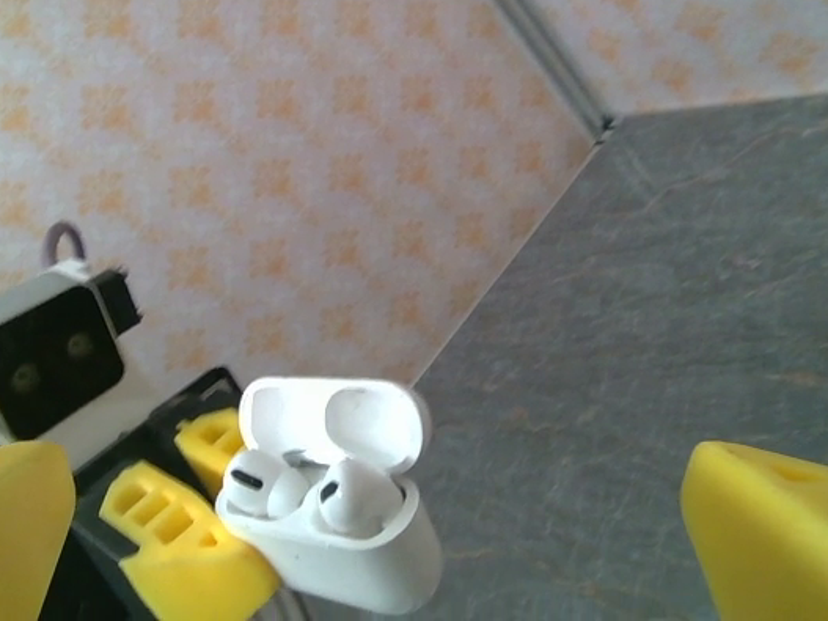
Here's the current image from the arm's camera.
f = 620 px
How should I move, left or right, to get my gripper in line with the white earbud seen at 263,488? left
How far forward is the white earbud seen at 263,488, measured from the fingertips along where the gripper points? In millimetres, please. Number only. 40
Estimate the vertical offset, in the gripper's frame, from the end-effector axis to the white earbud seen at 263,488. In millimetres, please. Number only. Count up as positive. -49
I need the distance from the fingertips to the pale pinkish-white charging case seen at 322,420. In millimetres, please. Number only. 64
